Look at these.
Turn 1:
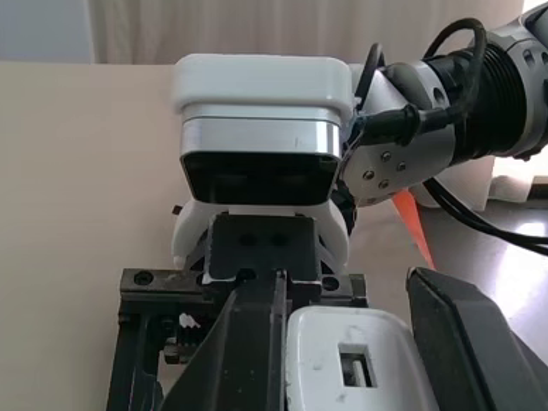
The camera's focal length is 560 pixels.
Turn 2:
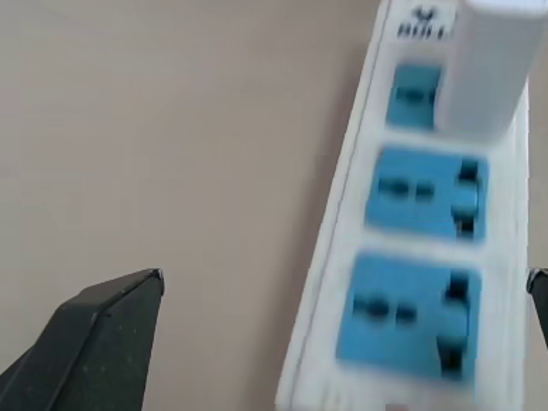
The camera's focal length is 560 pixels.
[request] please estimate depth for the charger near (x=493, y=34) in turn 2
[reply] approximately 0.133m
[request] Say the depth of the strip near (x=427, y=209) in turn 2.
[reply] approximately 0.145m
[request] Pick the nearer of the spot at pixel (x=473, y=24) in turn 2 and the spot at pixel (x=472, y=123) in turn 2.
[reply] the spot at pixel (x=473, y=24) in turn 2
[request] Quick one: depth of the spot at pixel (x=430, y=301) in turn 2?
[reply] approximately 0.129m
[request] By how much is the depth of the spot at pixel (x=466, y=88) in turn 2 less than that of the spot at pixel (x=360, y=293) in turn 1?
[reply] 0.034m
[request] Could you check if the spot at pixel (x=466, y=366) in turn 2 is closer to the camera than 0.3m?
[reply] yes
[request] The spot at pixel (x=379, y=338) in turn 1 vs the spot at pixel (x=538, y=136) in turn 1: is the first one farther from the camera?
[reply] no
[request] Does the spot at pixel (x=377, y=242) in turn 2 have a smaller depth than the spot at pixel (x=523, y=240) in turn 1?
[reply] yes
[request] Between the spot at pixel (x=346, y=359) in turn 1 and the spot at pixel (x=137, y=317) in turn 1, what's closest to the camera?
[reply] the spot at pixel (x=346, y=359) in turn 1
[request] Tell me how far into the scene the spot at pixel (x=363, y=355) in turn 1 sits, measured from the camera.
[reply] approximately 0.086m
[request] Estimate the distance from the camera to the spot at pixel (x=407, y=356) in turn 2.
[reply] approximately 0.121m
